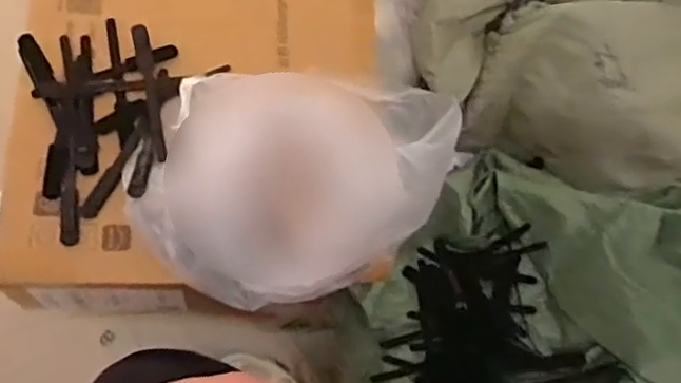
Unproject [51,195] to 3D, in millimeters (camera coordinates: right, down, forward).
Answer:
(-278, 4, 638)

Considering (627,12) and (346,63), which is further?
(627,12)

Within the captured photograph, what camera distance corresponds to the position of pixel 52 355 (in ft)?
3.358

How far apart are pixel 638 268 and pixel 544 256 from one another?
0.112m

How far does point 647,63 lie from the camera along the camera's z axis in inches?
34.05

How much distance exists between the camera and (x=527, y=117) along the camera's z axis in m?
0.943

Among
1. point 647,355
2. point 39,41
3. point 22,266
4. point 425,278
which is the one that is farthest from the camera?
point 425,278

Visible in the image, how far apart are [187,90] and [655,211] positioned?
57.4 centimetres

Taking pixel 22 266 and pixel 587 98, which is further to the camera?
pixel 587 98

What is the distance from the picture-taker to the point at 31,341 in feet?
3.355

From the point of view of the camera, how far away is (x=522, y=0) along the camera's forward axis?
1055mm

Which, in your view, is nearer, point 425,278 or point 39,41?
point 39,41

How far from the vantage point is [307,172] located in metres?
0.612

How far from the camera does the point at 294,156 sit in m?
0.603

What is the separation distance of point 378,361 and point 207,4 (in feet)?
1.681

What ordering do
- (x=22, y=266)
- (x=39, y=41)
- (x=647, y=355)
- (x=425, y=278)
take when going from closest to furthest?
(x=22, y=266) → (x=39, y=41) → (x=647, y=355) → (x=425, y=278)

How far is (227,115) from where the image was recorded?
589 millimetres

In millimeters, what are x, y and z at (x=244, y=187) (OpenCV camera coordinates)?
(-84, -4, 585)

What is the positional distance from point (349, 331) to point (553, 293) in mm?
268

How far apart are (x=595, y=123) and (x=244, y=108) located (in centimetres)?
52.4

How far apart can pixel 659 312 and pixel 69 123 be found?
0.696 m

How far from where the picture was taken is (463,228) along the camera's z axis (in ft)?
3.101

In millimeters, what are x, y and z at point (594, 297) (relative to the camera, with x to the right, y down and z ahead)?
(311, 129, 863)
